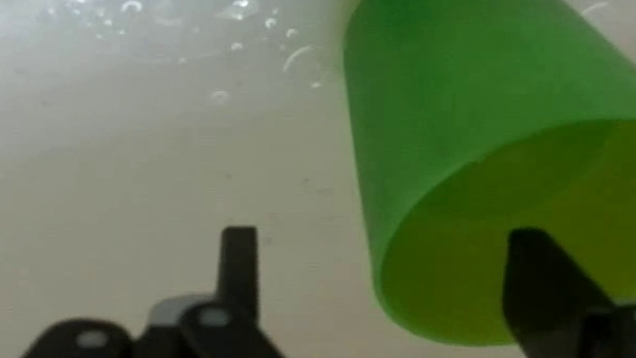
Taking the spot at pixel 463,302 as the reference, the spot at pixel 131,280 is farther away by 8.4 cm.
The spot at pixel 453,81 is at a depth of 16.4 cm.
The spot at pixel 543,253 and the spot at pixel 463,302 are 4.5 cm apart.
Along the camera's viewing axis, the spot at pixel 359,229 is 28.3 cm out.
